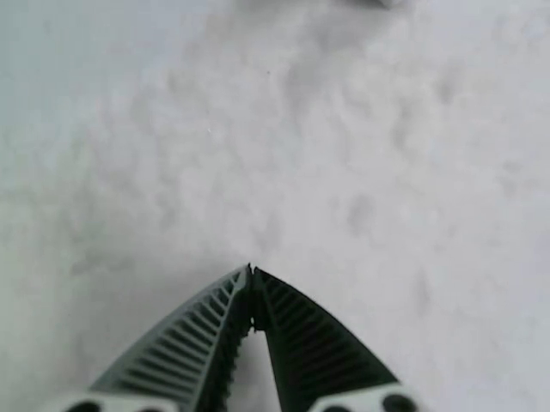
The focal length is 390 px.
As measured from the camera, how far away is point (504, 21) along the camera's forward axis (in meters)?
0.143

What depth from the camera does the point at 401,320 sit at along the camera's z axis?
13.2 cm

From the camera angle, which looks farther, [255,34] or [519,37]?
[255,34]

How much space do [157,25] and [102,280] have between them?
117 millimetres

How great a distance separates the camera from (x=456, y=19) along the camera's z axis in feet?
0.484

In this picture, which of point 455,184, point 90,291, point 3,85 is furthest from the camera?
point 3,85

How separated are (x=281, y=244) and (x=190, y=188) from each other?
0.045m

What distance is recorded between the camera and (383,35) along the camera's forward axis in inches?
6.02

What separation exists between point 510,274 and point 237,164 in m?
0.104

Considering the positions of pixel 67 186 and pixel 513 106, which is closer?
pixel 513 106

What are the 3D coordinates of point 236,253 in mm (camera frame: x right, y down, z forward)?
(-15, 18, 150)

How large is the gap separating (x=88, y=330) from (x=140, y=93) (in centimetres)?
10.4

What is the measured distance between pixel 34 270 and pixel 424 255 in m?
0.160

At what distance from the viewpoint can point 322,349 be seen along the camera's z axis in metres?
0.092

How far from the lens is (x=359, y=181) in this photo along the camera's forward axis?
0.144m

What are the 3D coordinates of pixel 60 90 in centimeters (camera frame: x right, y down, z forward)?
(-10.2, -5.5, 18.5)

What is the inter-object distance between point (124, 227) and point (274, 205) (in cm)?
6.5

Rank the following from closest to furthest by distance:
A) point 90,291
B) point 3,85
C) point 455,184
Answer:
point 455,184 → point 90,291 → point 3,85

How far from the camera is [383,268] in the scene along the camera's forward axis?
0.136 metres

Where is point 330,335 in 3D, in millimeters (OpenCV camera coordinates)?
(14, 32, 96)

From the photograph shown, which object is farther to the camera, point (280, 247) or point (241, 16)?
point (241, 16)

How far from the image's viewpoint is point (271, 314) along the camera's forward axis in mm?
105

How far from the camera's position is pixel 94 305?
15.9 centimetres
